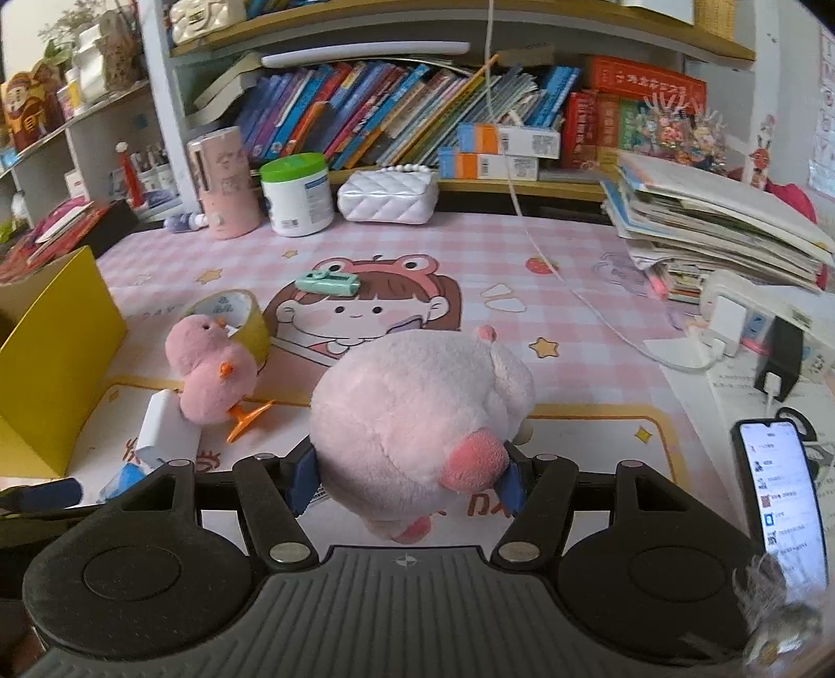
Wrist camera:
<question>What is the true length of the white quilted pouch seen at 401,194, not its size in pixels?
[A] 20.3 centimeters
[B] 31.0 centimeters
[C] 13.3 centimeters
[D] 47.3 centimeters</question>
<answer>[C] 13.3 centimeters</answer>
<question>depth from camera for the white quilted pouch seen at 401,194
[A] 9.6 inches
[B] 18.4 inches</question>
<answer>[B] 18.4 inches</answer>
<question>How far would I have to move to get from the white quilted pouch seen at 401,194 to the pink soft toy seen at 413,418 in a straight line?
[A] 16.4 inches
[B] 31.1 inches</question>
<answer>[A] 16.4 inches</answer>
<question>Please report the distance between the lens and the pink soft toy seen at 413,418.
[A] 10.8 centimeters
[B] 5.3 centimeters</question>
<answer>[A] 10.8 centimeters</answer>
